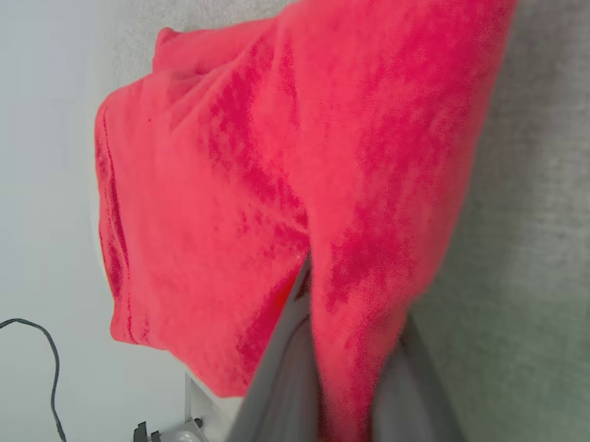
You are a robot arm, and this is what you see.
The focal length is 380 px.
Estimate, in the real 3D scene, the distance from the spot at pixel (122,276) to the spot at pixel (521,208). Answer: About 213 mm apart.
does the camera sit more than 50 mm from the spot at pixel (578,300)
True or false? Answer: True
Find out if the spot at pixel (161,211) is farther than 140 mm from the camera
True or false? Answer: True
